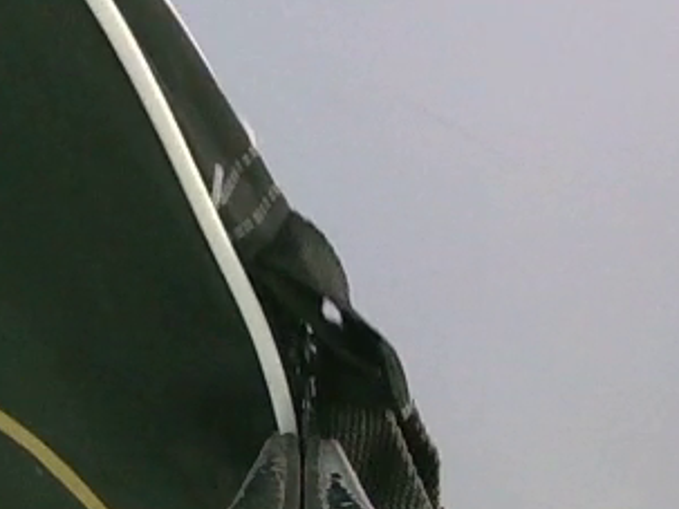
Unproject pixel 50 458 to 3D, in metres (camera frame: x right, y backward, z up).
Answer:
(-0.055, -0.162, -0.039)

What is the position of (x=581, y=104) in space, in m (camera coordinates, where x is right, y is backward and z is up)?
(0.202, -0.755, 0.124)

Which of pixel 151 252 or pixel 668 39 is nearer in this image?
pixel 151 252

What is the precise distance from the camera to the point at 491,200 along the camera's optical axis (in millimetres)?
759

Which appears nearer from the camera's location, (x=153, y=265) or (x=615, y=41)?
(x=153, y=265)

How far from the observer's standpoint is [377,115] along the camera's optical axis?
75.7 cm

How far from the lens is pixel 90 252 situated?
5.96 inches

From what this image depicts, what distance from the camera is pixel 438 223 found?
0.761 meters

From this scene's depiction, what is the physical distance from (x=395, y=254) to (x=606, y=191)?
0.607ft

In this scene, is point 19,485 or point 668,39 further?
point 668,39

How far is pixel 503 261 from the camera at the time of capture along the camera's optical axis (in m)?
0.759

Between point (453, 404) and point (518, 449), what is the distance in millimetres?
70

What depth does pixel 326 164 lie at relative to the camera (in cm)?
75.8

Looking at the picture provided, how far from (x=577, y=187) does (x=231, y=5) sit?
32.7cm

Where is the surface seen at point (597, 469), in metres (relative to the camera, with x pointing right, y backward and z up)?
(0.227, -0.761, -0.190)

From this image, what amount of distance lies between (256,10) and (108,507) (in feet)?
2.104

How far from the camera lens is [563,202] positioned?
2.484ft

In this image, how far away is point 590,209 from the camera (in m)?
0.757

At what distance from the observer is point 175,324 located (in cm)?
15.1

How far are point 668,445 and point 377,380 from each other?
69.2cm

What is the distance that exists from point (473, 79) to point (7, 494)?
64.6 cm
